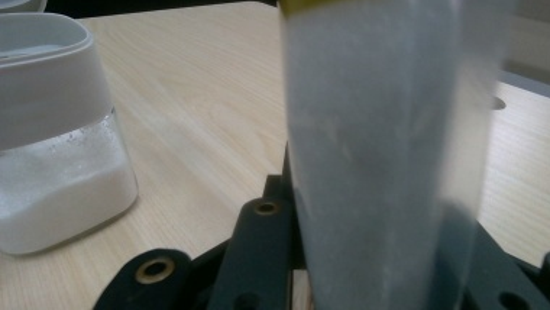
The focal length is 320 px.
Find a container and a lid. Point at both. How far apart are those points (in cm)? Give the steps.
Container: at (67, 176), depth ≈ 15.7 cm
Lid: at (26, 2), depth ≈ 16.8 cm
Offset across the image ≈ 9.7 cm
Depth offset = 16.8 − 15.7 = 1.1 cm
Total distance = √(offset across the image² + depth offset²) = √(9.7² + 1.1²) = 9.8 cm
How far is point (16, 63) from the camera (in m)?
0.119
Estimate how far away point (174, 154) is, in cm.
24.6
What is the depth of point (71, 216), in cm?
16.8
